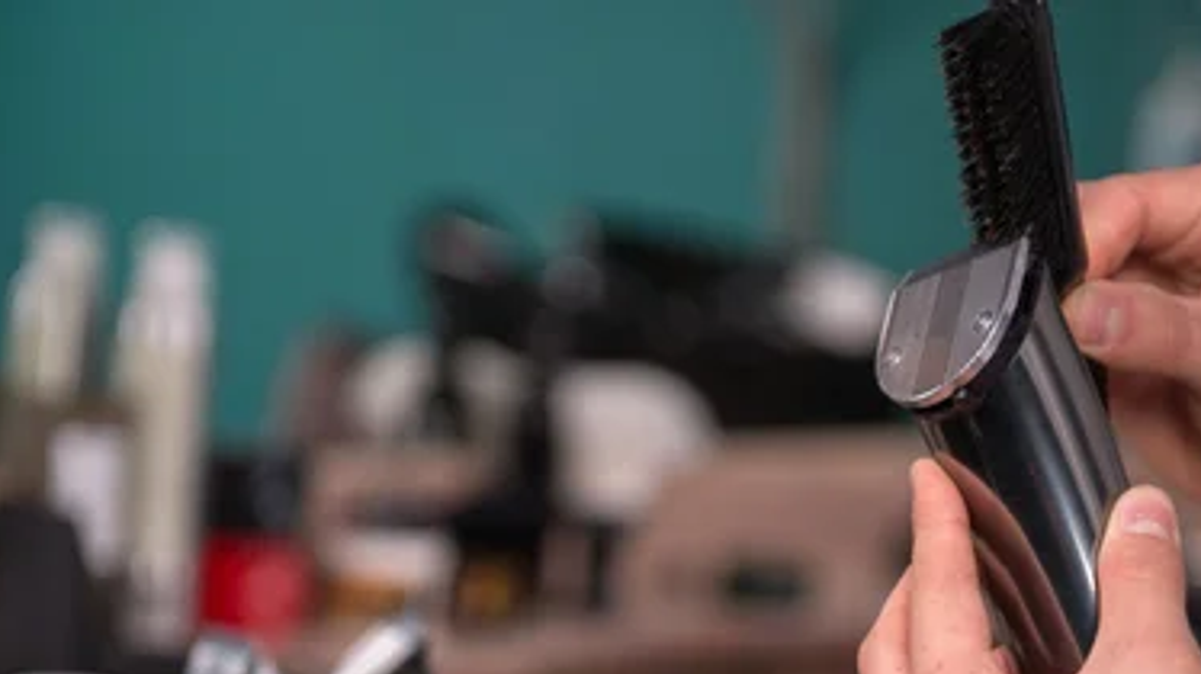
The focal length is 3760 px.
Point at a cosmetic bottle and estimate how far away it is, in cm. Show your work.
Position in the image: (165, 428)
Endpoints: (158, 649), (168, 226)
Apparent size = √((168 − 158)² + (649 − 226)²) = 423 px
Physical size ≈ 21.9 cm
Depth = focal length × physical size / apparent size = 3760 × 21.9 / 423 = 194.7 cm
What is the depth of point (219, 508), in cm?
212.1
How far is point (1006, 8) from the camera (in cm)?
98.5
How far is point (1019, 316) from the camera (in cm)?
97.0
